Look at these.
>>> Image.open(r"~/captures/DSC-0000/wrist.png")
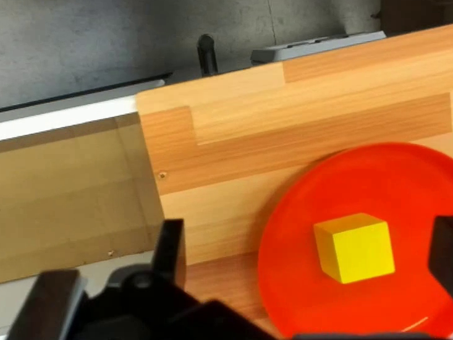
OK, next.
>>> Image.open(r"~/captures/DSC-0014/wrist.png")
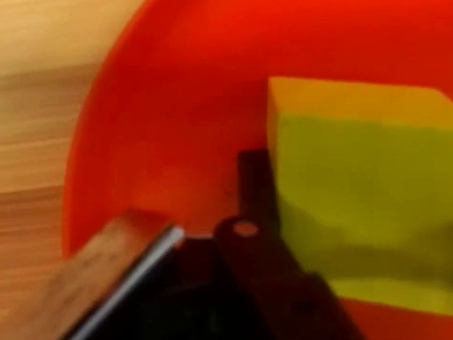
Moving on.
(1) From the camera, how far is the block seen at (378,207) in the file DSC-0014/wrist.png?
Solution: ~5.6 in.
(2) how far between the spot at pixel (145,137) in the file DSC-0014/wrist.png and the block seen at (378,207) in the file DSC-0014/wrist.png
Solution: ~2.9 in.
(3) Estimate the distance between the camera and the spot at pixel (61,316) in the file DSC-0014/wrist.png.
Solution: ~4.0 in.
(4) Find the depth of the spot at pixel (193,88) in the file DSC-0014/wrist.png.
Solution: ~7.3 in.
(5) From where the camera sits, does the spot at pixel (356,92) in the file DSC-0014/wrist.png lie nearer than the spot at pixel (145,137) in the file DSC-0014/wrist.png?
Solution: Yes.
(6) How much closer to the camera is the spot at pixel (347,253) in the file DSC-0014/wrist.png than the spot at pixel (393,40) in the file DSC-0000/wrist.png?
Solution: 7.6 in.
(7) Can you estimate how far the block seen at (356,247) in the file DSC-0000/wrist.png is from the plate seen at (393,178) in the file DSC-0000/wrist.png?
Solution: ~2.5 in.
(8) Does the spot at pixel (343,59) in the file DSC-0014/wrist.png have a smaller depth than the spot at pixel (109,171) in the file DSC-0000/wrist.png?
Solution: Yes.
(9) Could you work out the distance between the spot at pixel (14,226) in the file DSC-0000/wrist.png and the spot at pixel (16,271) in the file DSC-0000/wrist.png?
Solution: ~1.9 in.
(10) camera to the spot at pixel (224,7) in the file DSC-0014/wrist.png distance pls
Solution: ~6.9 in.
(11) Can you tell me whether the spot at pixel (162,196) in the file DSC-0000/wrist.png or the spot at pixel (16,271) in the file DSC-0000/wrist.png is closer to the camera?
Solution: The spot at pixel (162,196) in the file DSC-0000/wrist.png.
